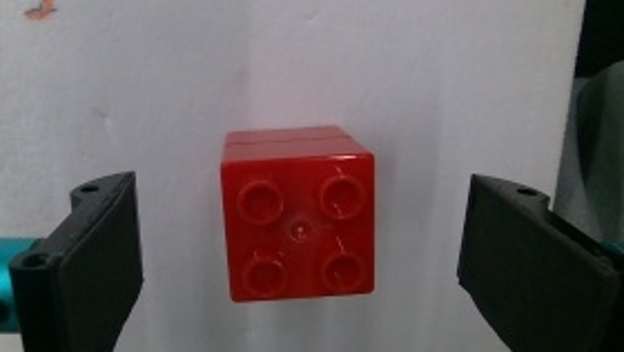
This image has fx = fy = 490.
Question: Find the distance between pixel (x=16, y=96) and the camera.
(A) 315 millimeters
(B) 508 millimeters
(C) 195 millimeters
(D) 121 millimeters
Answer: (D)

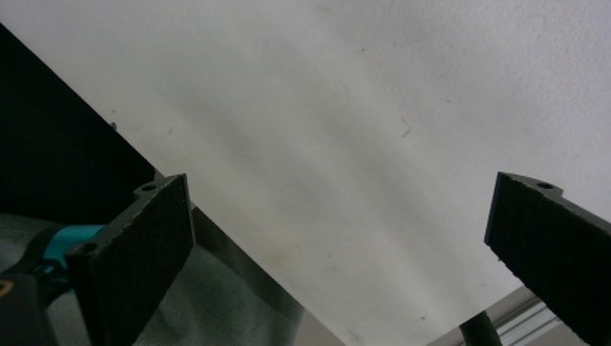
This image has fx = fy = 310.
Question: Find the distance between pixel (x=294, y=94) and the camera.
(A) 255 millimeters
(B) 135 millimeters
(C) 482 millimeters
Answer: (B)

